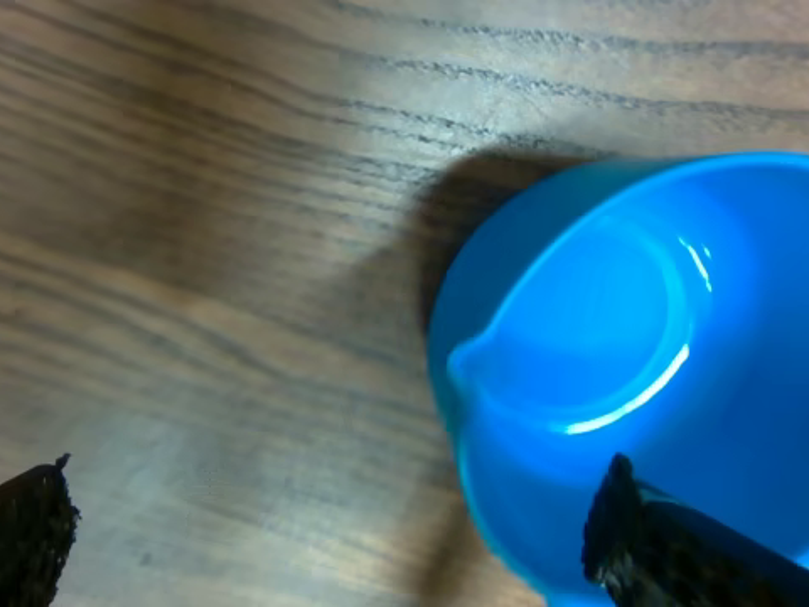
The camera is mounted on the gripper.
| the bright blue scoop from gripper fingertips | 9 cm |
